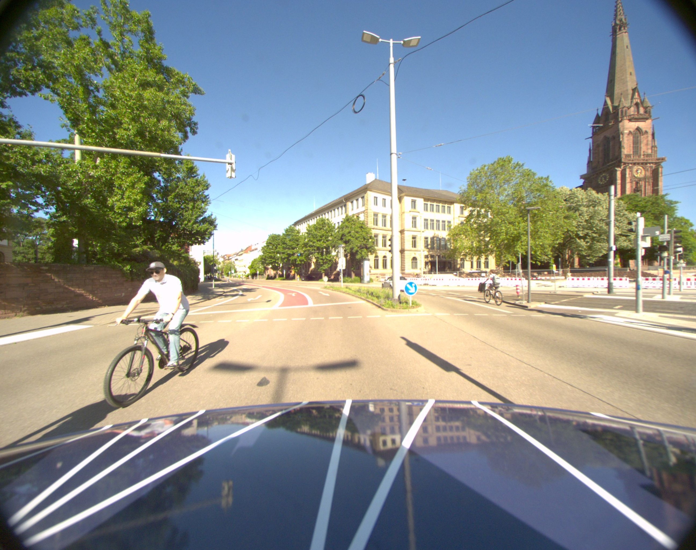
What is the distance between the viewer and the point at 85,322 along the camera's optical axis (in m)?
10.0

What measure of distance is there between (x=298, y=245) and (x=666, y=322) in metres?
64.7

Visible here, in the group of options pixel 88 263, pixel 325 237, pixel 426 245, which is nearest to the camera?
pixel 88 263

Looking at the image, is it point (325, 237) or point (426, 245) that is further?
point (426, 245)

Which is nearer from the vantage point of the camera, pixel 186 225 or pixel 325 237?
pixel 186 225

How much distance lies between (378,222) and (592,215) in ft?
115

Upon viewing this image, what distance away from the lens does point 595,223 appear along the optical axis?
38.9 meters

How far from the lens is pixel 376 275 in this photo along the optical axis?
52108 millimetres

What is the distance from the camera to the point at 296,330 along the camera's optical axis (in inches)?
303

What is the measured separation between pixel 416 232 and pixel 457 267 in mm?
14848

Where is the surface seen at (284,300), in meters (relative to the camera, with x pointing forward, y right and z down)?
(17.44, -4.65, 1.61)

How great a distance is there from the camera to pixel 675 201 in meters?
51.0

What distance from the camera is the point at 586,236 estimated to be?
42246 millimetres

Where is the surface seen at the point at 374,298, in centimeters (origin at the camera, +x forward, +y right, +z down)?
(1417, 146, 118)

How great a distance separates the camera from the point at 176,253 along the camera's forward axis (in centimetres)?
2758

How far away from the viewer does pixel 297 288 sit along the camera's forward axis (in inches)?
1249

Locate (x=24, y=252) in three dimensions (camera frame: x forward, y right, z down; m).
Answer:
(66.44, -88.19, -6.97)

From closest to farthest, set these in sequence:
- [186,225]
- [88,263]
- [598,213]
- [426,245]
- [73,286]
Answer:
[73,286], [88,263], [186,225], [598,213], [426,245]

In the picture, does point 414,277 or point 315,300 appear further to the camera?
point 414,277

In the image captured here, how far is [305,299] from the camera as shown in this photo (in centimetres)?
1763

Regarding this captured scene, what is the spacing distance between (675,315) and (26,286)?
1052 inches

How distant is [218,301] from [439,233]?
53.1 meters

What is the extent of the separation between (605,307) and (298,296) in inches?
717
